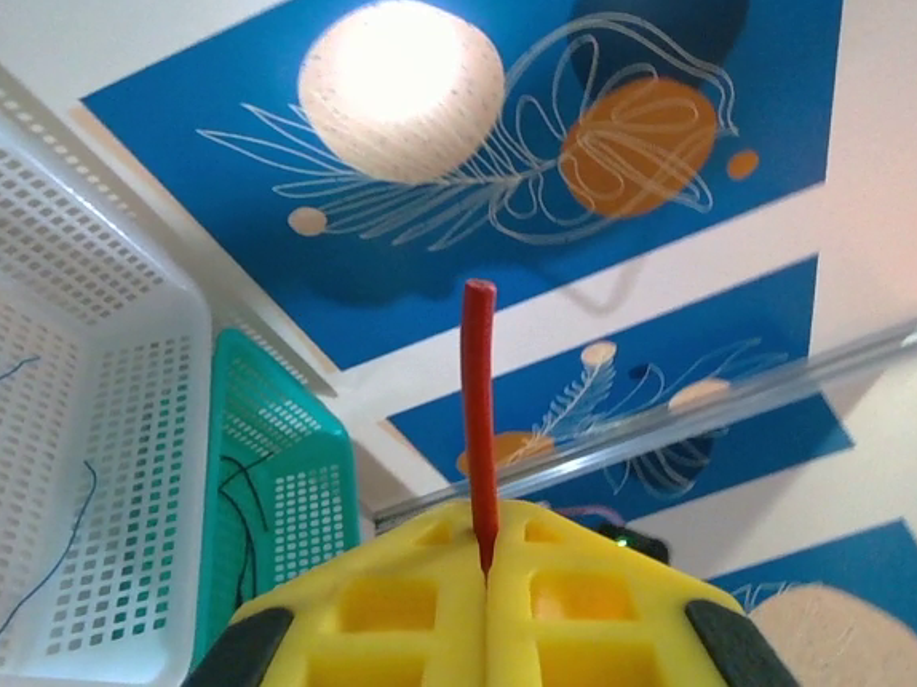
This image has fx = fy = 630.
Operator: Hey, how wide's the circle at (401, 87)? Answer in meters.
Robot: 0.168 meters
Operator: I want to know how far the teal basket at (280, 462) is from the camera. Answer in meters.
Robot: 0.760 meters
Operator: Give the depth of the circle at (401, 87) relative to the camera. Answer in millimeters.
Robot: 527 millimeters
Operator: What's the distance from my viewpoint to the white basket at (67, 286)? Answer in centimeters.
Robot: 52.2 centimeters
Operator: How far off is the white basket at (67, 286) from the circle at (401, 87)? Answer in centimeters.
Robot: 32.6 centimeters
